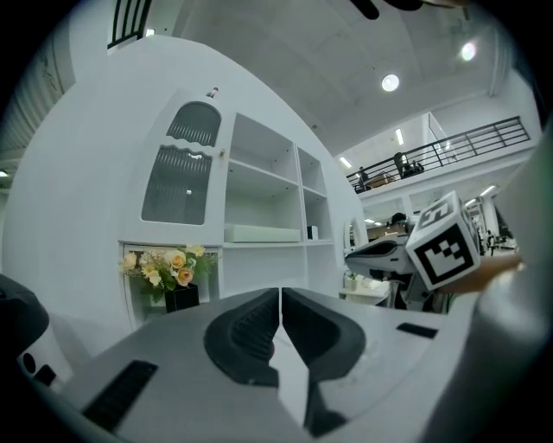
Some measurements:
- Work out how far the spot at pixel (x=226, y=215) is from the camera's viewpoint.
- The spot at pixel (x=226, y=215) sits about 65.5 cm away.
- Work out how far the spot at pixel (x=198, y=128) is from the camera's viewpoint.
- The spot at pixel (x=198, y=128) sits about 38.5 cm away.
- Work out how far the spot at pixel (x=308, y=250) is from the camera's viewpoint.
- The spot at pixel (x=308, y=250) sits about 97.2 cm away.
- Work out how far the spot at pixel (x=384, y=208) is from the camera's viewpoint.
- The spot at pixel (x=384, y=208) sits about 383.2 cm away.
